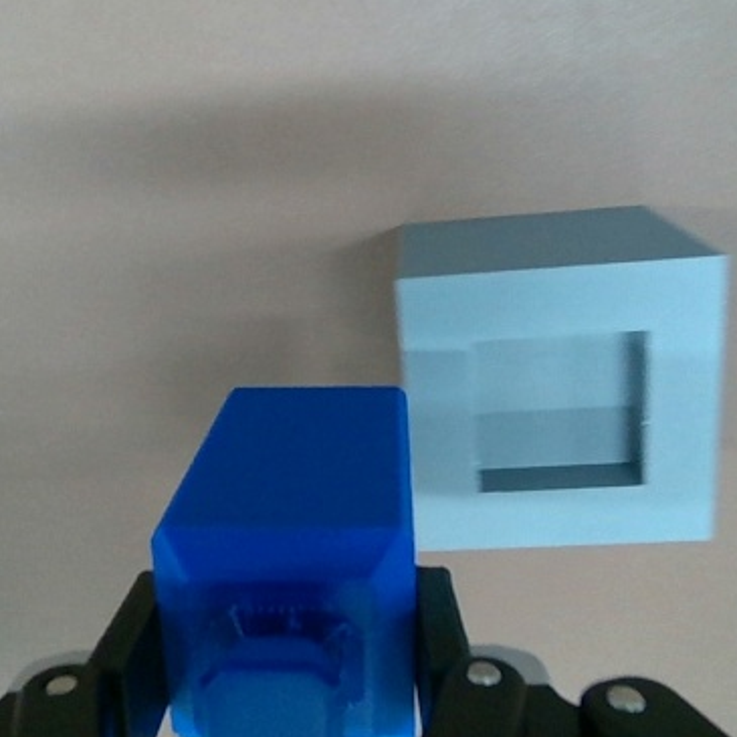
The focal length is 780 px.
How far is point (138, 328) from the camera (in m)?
0.32
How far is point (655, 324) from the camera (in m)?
0.22
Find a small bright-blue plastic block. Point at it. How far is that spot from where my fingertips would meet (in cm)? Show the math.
Where the fingertips would meet: at (299, 587), depth ≈ 15.5 cm
Small bright-blue plastic block: at (283, 546), depth ≈ 13.2 cm
Forward = object depth − fingertip depth = 13.2 − 15.5 = -2.3 cm
Right of the fingertips ≈ -0.1 cm
Down from the fingertips ≈ -1.5 cm
Straight-line distance = √(forward² + right² + down²) = √((-2.3)² + (-0.1)² + (-1.5)²) = 2.7 cm
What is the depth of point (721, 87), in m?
0.27
